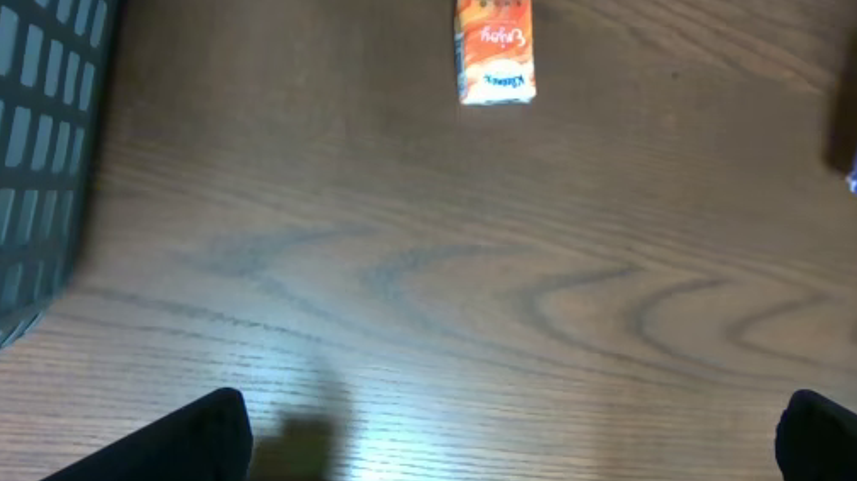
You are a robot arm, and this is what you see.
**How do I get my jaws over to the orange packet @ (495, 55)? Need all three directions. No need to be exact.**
Left: 0 inches / up: 0 inches / forward: 13 inches.

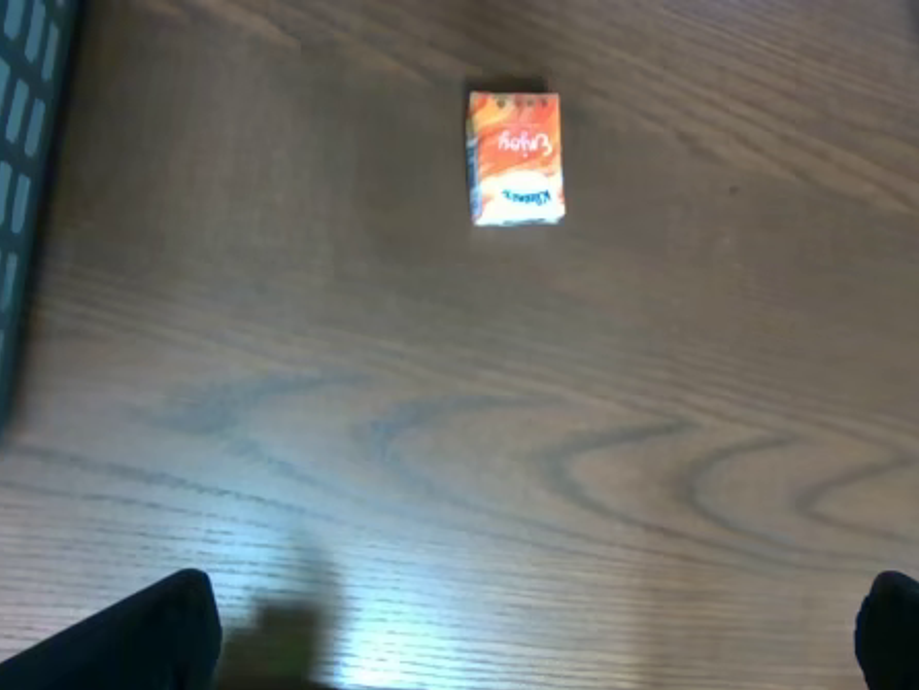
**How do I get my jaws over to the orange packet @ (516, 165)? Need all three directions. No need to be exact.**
Left: 0 inches / up: 0 inches / forward: 13 inches.

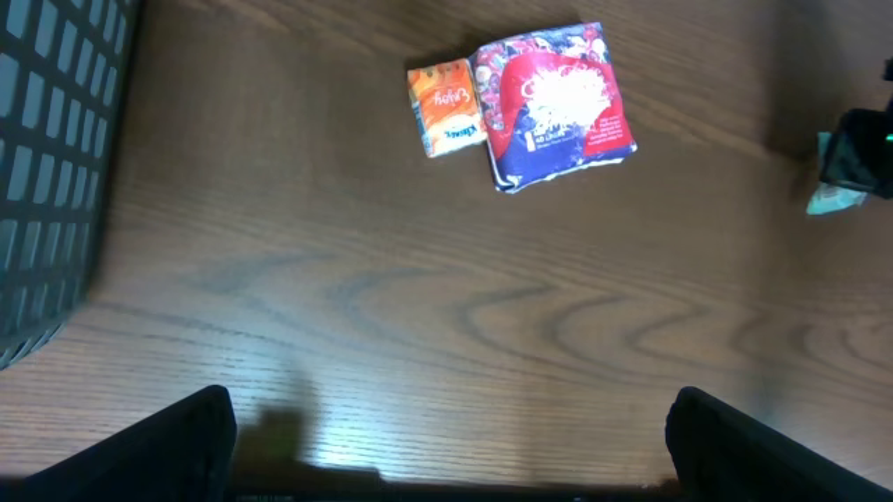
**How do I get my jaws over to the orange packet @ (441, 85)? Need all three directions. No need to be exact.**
Left: 0 inches / up: 1 inch / forward: 13 inches.

